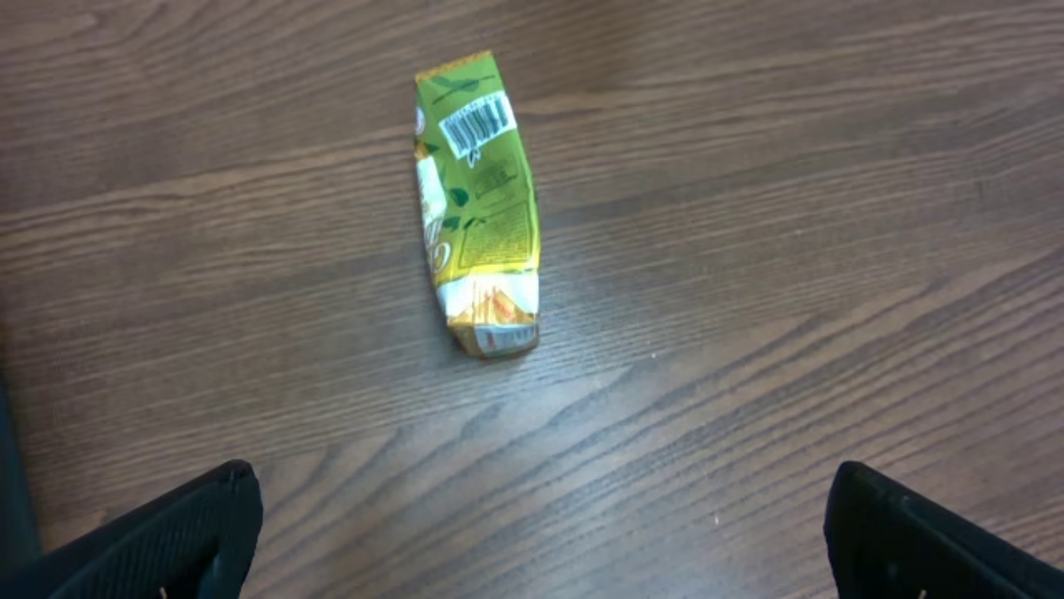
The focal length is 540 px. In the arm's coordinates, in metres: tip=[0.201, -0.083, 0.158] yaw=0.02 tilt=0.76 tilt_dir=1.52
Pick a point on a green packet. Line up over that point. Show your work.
Green packet: at (474, 175)
Spot straight below the gripper: (509, 478)
Error right in the image ≈ -0.018 m
Error up in the image ≈ 0.128 m
Image right, in the arm's axes = (cos(yaw), sin(yaw)) = (cos(0.02), sin(0.02)) = (1.000, 0.020)
Image up, in the arm's axes = (-sin(yaw), cos(yaw)) = (-0.020, 1.000)
Move = error right * image right + error up * image up = -0.018 * (1.000, 0.020) + 0.128 * (-0.020, 1.000) = (-0.021, 0.128) m
New position = tip + move = (0.201, -0.083) + (-0.021, 0.128) = (0.180, 0.045) m
Length of the move = sqrt((-0.021)^2 + 0.128^2) = 0.130 m
Lined up already (within 0.02 m)? 0.130 >= 0.02, so no
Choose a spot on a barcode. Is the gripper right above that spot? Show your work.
Barcode: at (482, 118)
Spot straight below the gripper: (509, 478)
Error right in the image ≈ -0.016 m
Error up in the image ≈ 0.152 m
Image right, in the arm's axes = (cos(yaw), sin(yaw)) = (cos(0.02), sin(0.02)) = (1.000, 0.020)
Image up, in the arm's axes = (-sin(yaw), cos(yaw)) = (-0.020, 1.000)
Move = error right * image right + error up * image up = -0.016 * (1.000, 0.020) + 0.152 * (-0.020, 1.000) = (-0.019, 0.152) m
New position = tip + move = (0.201, -0.083) + (-0.019, 0.152) = (0.182, 0.069) m
Length of the move = sqrt((-0.019)^2 + 0.152^2) = 0.153 m
Lined up (within 0.02 m)? 0.153 >= 0.02, so no
